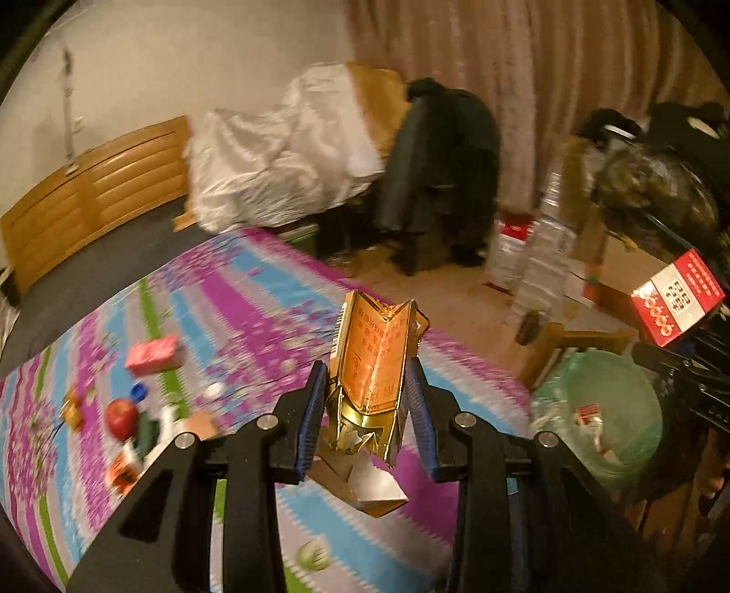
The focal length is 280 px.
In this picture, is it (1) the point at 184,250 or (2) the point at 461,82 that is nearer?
(1) the point at 184,250

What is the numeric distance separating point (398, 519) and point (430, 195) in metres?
1.204

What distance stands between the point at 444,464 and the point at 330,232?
60.21 inches

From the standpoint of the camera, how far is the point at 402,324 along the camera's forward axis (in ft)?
0.458

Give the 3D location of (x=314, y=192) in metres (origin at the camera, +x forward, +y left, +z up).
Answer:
(1.212, 0.246, 0.509)

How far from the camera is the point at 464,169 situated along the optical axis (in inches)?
42.81

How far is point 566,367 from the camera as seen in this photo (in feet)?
1.213

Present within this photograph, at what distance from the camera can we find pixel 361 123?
125.7 cm

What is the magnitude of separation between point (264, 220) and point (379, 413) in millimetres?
1195

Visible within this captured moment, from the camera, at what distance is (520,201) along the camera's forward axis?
1119mm

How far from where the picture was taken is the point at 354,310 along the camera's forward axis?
0.143 m

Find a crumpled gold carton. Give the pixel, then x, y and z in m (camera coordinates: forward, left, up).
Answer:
(372, 379), at (0.121, -0.002, -0.034)

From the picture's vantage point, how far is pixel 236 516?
4.2 centimetres

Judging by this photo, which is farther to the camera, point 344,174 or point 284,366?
point 344,174

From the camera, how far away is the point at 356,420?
0.110 meters

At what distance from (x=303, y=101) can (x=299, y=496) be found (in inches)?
73.15

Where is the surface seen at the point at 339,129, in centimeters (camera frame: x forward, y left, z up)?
(129.5, 14.8, 92.8)

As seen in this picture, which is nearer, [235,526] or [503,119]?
[235,526]
